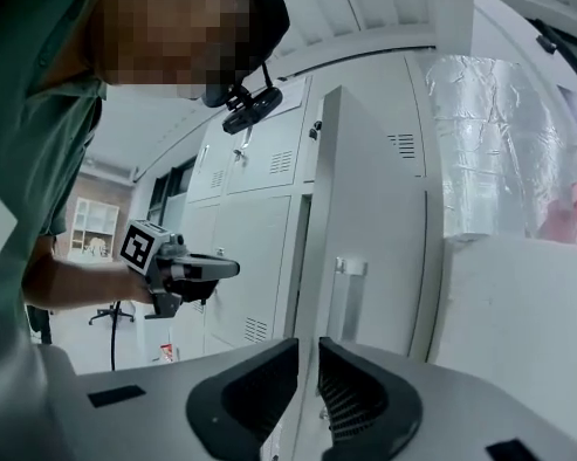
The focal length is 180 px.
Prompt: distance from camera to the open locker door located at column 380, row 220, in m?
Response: about 0.145 m

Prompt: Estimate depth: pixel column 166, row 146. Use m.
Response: about 2.454 m

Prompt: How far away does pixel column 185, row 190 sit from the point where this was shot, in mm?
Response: about 2806 mm

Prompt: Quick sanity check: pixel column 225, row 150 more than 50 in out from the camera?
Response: no

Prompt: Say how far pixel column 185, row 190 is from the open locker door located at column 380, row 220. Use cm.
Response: about 329.9 cm

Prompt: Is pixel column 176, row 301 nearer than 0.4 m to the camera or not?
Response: yes

